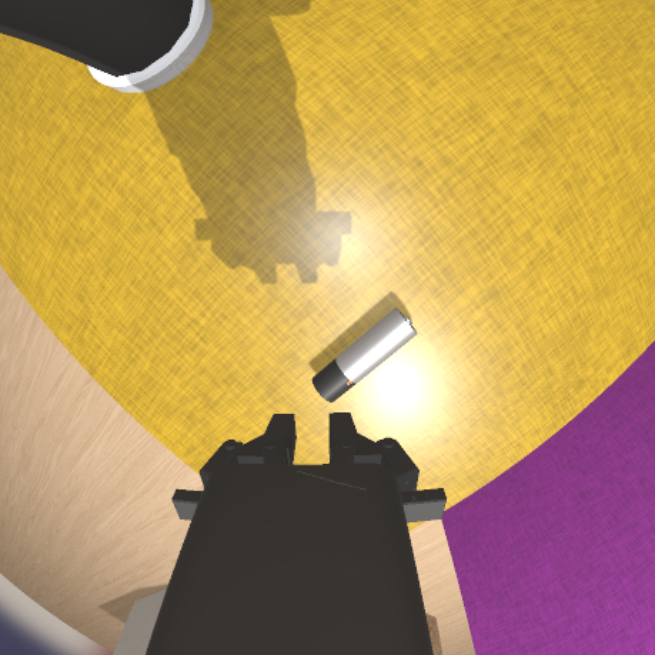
**is the surface at (484, 134) more distant from the lens than the surface at (67, 507)
Reply YES or NO.**
NO

**Depth of the battery at (364, 356) from the viewer? No need to be exact.**
0.21m

**Work out how far the surface at (176, 358) is from the camera's viewpoint. No need to be exact.**
0.24m

